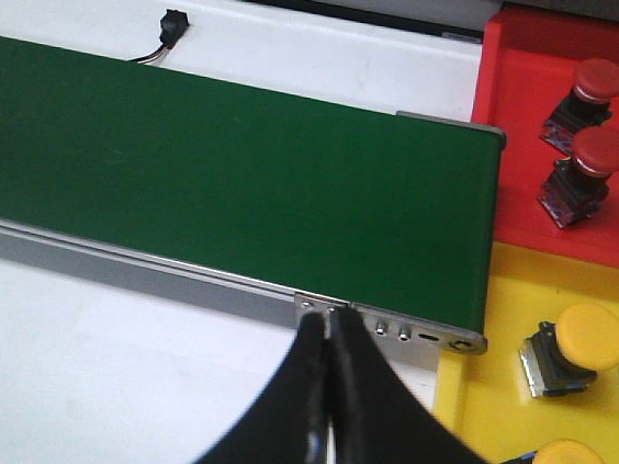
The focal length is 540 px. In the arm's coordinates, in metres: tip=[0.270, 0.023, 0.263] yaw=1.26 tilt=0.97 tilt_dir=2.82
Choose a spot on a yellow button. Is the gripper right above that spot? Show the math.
Yellow button: pixel (592, 338)
Spot straight below the gripper: below the picture
Error right in the picture ~ 0.140 m
Error up in the picture ~ 0.069 m
Picture right, in the arm's axes = (cos(yaw), sin(yaw)) = (cos(1.26), sin(1.26)) = (0.306, 0.952)
Picture up, in the arm's axes = (-sin(yaw), cos(yaw)) = (-0.952, 0.306)
Move = error right * picture right + error up * picture up = 0.140 * (0.306, 0.952) + 0.069 * (-0.952, 0.306) = (-0.023, 0.154) m
New position = tip + move = (0.270, 0.023) + (-0.023, 0.154) = (0.247, 0.177) m
Distance to move = sqrt((-0.023)**2 + 0.154**2) = 0.156 m
Lined up (within 0.02 m)? 0.156 >= 0.02, so no
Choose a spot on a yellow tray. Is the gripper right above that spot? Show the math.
Yellow tray: pixel (485, 404)
Spot straight below the gripper: below the picture
Error right in the picture ~ 0.099 m
Error up in the picture ~ 0.056 m
Picture right, in the arm's axes = (cos(yaw), sin(yaw)) = (cos(1.26), sin(1.26)) = (0.306, 0.952)
Picture up, in the arm's axes = (-sin(yaw), cos(yaw)) = (-0.952, 0.306)
Move = error right * picture right + error up * picture up = 0.099 * (0.306, 0.952) + 0.056 * (-0.952, 0.306) = (-0.023, 0.111) m
New position = tip + move = (0.270, 0.023) + (-0.023, 0.111) = (0.247, 0.134) m
Distance to move = sqrt((-0.023)**2 + 0.111**2) = 0.113 m
Lined up (within 0.02 m)? 0.113 >= 0.02, so no
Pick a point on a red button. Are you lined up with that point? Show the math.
Red button: pixel (601, 149)
Spot straight below the gripper: below the picture
Error right in the picture ~ 0.181 m
Error up in the picture ~ 0.196 m
Picture right, in the arm's axes = (cos(yaw), sin(yaw)) = (cos(1.26), sin(1.26)) = (0.306, 0.952)
Picture up, in the arm's axes = (-sin(yaw), cos(yaw)) = (-0.952, 0.306)
Move = error right * picture right + error up * picture up = 0.181 * (0.306, 0.952) + 0.196 * (-0.952, 0.306) = (-0.131, 0.232) m
New position = tip + move = (0.270, 0.023) + (-0.131, 0.232) = (0.139, 0.255) m
Distance to move = sqrt((-0.131)**2 + 0.232**2) = 0.266 m
Lined up (within 0.02 m)? 0.266 >= 0.02, so no
